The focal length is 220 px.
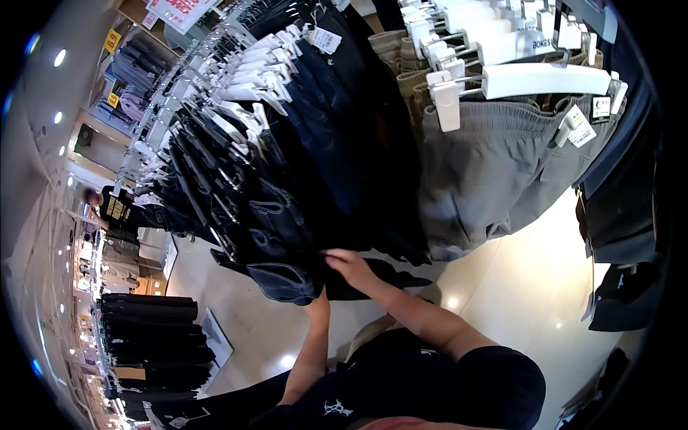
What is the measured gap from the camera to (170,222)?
50.1cm

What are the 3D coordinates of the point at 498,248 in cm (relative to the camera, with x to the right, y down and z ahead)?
(95.7, 26.8, 99.1)

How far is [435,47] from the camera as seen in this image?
0.556ft

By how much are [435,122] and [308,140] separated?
7.62 inches

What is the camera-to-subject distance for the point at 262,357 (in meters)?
1.547

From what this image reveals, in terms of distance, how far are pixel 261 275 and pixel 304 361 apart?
335 mm

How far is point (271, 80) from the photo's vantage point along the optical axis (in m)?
0.260

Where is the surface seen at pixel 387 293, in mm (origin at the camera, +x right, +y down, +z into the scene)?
(99, 164, 366)

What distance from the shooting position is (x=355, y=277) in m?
0.388

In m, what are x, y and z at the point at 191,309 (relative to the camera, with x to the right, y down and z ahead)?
(-1.345, 1.017, 1.588)

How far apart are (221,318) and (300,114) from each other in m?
2.162

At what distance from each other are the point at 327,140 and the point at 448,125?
7.74 inches

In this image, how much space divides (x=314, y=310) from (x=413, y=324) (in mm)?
226

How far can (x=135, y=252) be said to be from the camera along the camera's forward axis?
68.84 inches

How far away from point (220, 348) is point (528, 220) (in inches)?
95.29

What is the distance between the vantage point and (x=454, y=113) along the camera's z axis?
16.8 cm

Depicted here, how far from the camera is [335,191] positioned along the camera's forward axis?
0.427 metres

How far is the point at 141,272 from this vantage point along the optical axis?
2014mm
